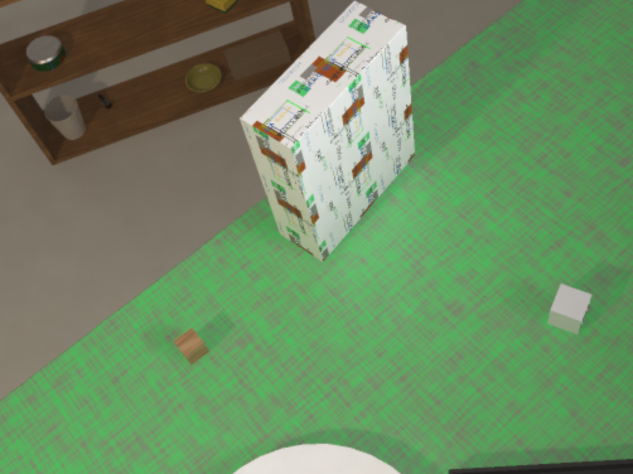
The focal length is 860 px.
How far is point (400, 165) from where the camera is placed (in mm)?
1005

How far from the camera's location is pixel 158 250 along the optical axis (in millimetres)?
2048

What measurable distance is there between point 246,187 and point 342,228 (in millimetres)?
1162

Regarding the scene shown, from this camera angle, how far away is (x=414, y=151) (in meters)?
1.017

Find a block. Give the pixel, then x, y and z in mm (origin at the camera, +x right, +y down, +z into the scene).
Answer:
(191, 346), at (-132, 115, 913)

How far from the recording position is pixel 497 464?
2.722ft

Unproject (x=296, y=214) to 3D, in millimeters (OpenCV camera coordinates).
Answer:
(-20, -23, 906)

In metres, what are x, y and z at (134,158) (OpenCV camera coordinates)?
(-0.460, -0.199, 2.196)

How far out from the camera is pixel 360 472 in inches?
32.68

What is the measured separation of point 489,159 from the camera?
100.6cm

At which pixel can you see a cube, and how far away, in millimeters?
(569, 309), 864 millimeters

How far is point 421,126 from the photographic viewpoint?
1043 millimetres

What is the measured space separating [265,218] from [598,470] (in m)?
0.453

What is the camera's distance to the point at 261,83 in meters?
2.245

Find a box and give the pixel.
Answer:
(334, 129)

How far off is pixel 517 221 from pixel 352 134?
0.228 metres
